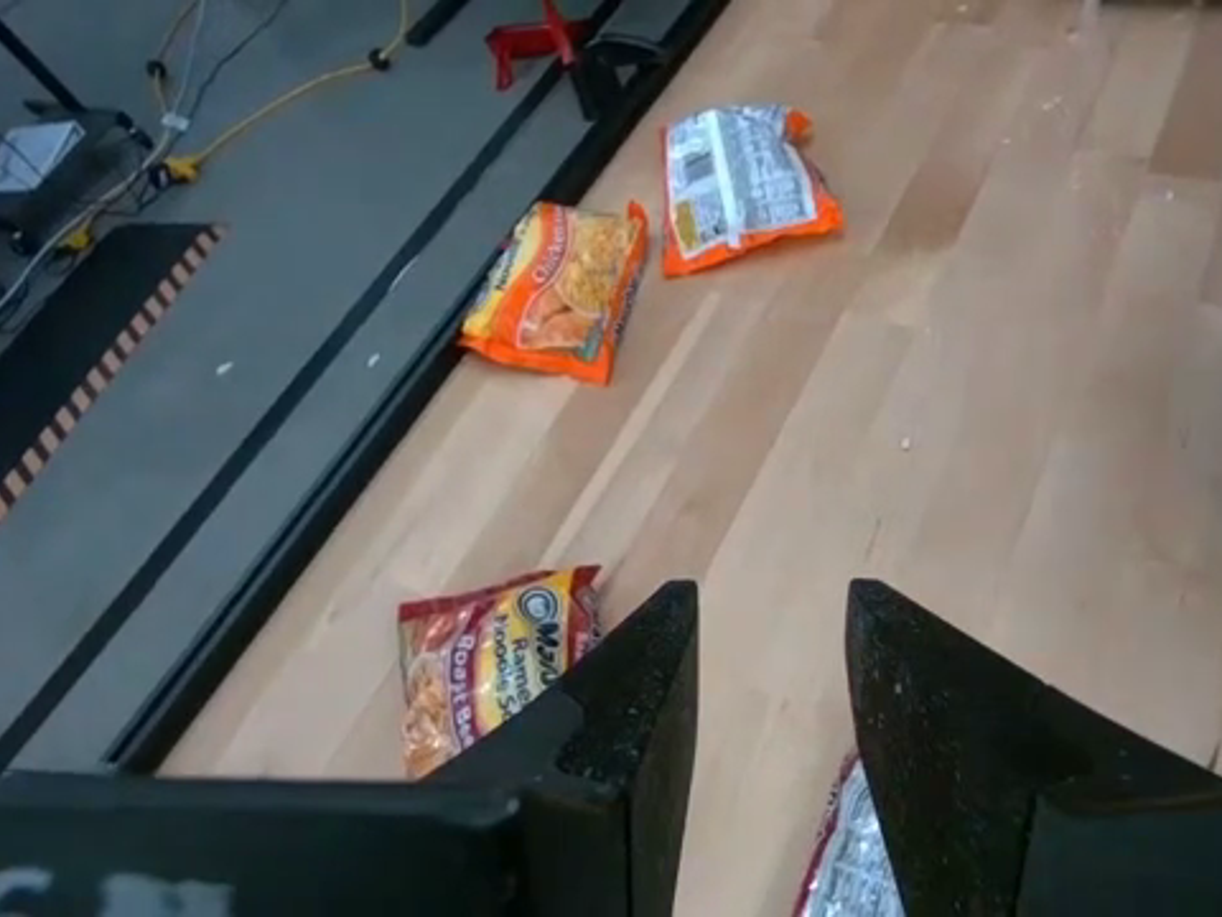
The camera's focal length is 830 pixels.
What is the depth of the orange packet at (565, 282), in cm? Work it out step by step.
True span ≈ 9.3 cm
Endpoints: (498, 262), (632, 303)
Apparent span = √((632 − 498)² + (303 − 262)²) = 140 px
Depth = focal length × true span ÷ apparent span = 830 × 9.3 ÷ 140 = 55.1 cm
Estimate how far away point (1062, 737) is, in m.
0.064
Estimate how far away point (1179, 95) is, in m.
0.545
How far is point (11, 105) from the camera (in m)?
2.883
